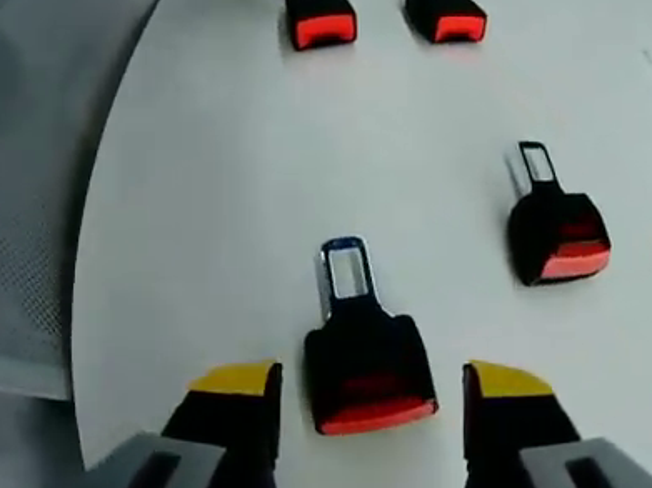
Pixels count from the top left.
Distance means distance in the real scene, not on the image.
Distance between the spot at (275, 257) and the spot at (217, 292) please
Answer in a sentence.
Going straight from the spot at (275, 257) to the spot at (217, 292) covers 3.5 cm.
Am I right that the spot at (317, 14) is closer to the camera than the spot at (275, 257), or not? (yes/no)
no
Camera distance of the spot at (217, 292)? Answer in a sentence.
The camera is separated from the spot at (217, 292) by 17.4 cm.
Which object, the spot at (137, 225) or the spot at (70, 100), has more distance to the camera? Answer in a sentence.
Looking at the spot at (137, 225) and the spot at (70, 100), the one further back is the spot at (70, 100).
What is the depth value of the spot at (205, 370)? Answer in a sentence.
The camera's distance to the spot at (205, 370) comes out to 15.9 cm.
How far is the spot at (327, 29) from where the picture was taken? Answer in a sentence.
The image puts the spot at (327, 29) at a depth of 22.2 cm.
